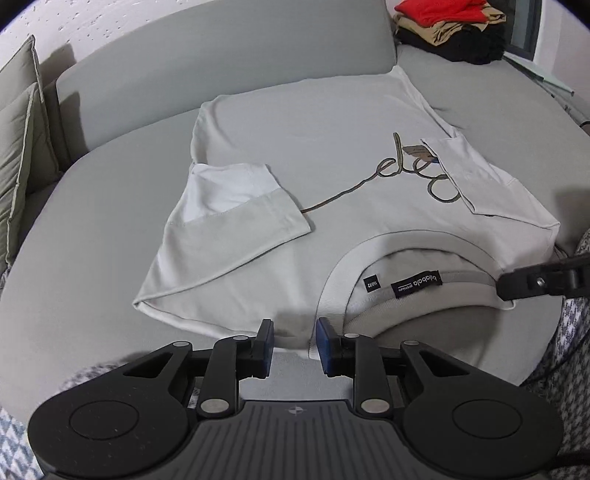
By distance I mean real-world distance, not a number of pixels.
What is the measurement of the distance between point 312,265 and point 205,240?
10.1 cm

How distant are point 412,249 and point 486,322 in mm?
80

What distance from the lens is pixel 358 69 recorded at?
492 mm

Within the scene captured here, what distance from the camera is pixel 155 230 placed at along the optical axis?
26.8cm

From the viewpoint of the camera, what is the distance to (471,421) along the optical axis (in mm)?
48

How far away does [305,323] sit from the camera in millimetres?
173

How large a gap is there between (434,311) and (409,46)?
64.1 cm

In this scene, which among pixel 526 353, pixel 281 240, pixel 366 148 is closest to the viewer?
pixel 526 353

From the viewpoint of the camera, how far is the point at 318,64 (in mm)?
483

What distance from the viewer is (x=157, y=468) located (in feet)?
0.120

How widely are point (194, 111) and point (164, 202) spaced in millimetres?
294

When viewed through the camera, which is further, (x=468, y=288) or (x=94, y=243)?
(x=94, y=243)

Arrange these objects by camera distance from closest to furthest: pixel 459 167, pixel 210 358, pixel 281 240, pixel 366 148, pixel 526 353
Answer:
pixel 210 358
pixel 526 353
pixel 281 240
pixel 459 167
pixel 366 148

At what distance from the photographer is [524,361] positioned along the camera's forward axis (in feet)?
0.436

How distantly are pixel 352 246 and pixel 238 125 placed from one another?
12.01 inches

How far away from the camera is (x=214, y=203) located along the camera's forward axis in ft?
0.884

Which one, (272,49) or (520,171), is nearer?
(520,171)

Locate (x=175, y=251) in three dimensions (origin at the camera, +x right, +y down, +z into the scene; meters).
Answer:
(-0.110, -0.007, 0.228)

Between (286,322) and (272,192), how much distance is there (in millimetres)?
142

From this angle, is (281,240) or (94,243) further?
(94,243)

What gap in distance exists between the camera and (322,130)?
13.81 inches

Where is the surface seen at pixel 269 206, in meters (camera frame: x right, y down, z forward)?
(-0.028, -0.049, 0.253)

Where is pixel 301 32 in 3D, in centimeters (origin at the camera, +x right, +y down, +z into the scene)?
(0.6, -48.3, 43.8)
